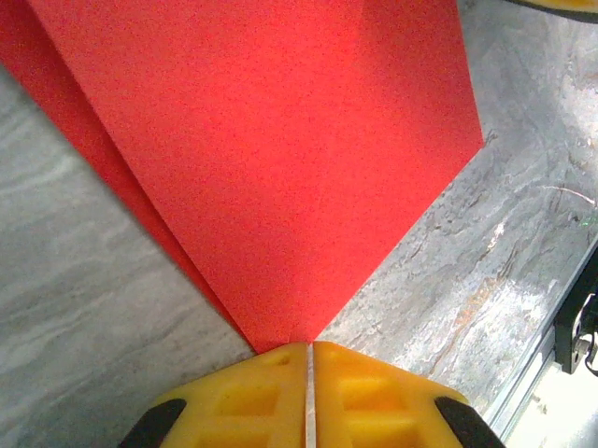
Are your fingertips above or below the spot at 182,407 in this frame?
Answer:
above
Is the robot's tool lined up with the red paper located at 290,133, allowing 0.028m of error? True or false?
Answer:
false
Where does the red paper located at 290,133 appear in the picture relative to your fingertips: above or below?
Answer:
above
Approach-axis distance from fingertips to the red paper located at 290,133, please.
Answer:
0.007m
